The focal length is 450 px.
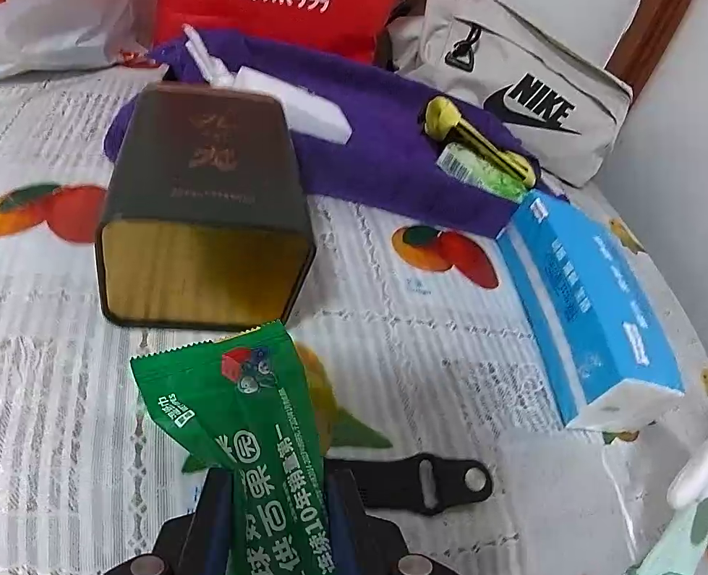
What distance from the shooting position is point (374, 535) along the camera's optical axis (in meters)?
0.084

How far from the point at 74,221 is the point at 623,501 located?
1.167 feet

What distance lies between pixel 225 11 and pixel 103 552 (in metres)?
0.443

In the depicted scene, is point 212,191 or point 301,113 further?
point 301,113

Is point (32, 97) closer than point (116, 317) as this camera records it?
No

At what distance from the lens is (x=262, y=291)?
0.579 feet

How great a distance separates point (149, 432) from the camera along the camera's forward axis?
0.477 feet

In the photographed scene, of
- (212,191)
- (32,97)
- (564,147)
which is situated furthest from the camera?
(564,147)

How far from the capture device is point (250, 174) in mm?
169

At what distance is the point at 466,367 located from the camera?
23.4cm

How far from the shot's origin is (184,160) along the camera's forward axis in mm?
161

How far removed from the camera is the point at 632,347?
216 mm

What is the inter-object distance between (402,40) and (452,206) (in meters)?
0.279

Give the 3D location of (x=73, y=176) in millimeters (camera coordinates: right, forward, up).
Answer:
(-163, 223, 74)

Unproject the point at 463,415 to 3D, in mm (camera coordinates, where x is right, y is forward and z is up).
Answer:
(56, 210, -61)

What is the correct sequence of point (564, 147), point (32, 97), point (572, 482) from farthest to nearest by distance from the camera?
point (564, 147) → point (32, 97) → point (572, 482)

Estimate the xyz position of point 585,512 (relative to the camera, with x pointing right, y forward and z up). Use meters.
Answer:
(0.133, 0.198, -0.113)

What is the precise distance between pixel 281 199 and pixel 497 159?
10.27 inches

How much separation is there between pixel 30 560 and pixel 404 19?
0.579 metres

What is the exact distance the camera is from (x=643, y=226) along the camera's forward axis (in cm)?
66.0

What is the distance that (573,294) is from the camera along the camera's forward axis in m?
0.247

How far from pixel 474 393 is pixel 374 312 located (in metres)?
0.067
